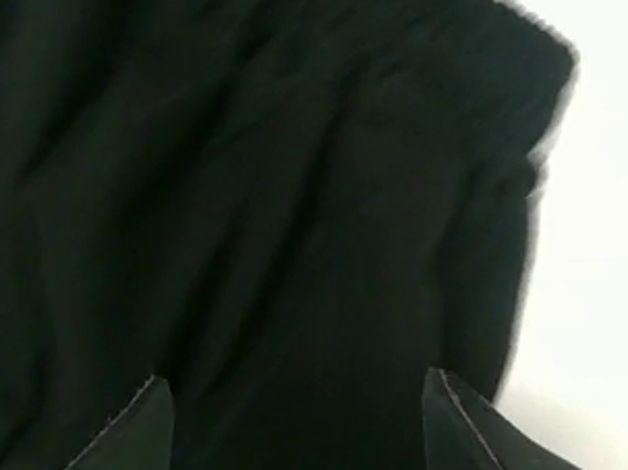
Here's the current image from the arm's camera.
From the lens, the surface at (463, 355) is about 22 cm away.
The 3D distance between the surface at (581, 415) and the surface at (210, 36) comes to 15 cm.
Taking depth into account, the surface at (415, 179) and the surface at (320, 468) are 8 cm apart.
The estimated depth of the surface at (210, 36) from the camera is 23 cm.
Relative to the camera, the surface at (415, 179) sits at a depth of 22 cm.
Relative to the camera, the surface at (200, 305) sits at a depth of 23 cm.
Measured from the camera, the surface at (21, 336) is 25 cm away.
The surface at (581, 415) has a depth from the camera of 21 cm.
